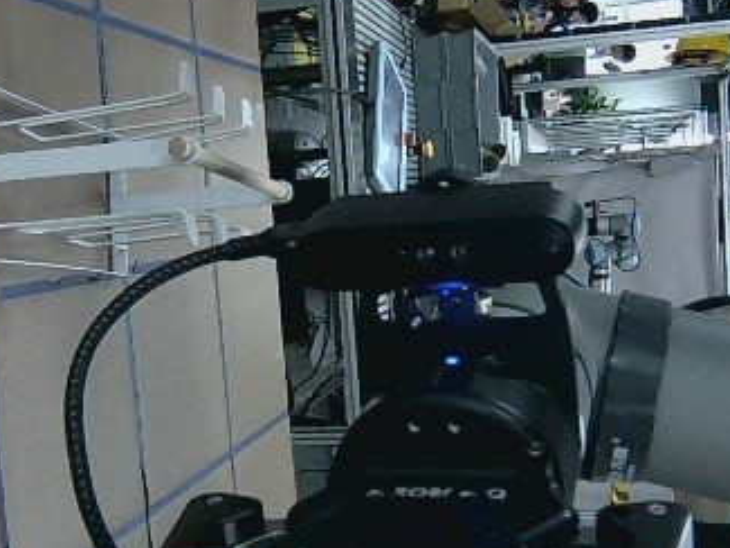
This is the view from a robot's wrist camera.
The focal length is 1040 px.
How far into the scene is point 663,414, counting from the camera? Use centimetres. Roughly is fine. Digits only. 40
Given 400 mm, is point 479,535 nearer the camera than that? Yes
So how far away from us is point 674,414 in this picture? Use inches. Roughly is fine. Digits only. 16
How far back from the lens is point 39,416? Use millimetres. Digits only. 841
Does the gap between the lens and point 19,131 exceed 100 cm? No
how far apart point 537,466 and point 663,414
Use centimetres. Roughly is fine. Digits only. 13
